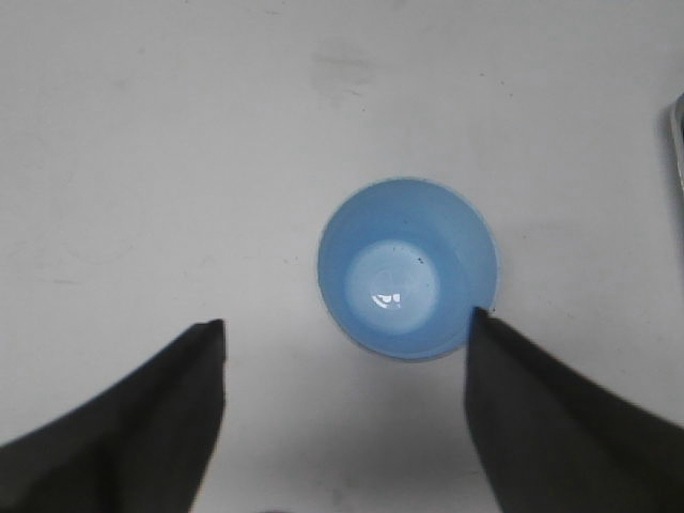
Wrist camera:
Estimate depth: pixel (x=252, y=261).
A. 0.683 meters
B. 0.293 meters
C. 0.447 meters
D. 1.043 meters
B.
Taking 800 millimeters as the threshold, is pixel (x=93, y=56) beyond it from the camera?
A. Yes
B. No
B.
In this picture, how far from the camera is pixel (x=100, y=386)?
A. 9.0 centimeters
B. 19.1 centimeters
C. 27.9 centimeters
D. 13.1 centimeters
C.
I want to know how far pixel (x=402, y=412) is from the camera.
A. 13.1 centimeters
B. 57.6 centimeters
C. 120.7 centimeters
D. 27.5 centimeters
D.
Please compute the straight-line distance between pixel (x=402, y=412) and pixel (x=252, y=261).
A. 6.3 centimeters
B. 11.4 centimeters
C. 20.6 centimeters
B.
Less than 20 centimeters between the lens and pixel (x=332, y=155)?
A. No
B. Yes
A.
